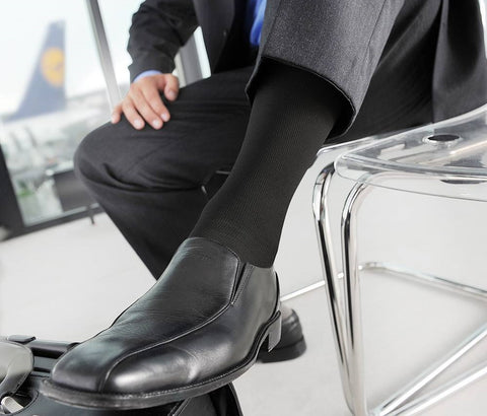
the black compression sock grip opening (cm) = 8.1
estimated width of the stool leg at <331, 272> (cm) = 2.0
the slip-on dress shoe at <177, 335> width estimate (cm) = 12.5
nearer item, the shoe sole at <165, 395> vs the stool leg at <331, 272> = shoe sole
